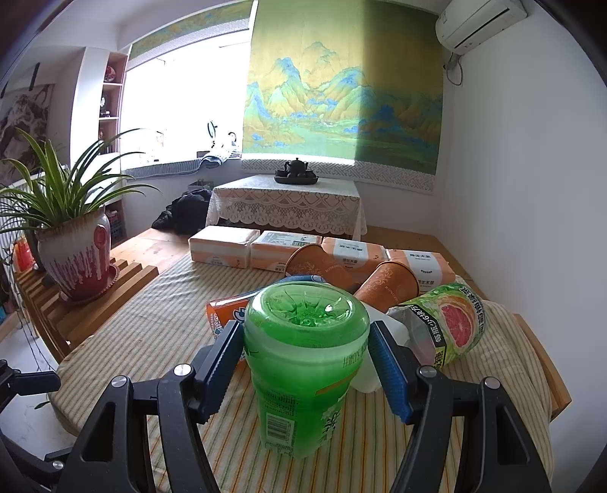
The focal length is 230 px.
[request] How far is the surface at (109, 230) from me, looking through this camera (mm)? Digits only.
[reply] 310
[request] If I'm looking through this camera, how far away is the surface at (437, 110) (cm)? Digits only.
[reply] 123.3
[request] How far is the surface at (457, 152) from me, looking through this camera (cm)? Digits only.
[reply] 123.7
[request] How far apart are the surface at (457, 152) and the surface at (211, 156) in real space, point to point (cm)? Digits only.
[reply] 183.1
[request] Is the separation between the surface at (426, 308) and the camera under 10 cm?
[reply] no
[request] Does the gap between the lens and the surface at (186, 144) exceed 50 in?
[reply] yes
